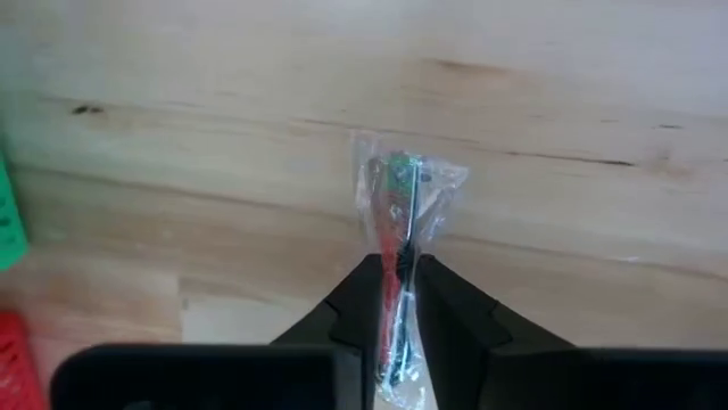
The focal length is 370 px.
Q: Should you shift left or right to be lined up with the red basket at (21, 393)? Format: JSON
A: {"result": "left"}
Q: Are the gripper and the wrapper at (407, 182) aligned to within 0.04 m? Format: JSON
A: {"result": true}
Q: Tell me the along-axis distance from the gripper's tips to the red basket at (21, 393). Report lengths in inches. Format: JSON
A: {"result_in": 0.8}
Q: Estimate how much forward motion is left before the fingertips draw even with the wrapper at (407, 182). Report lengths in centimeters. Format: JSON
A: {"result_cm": 1.4}
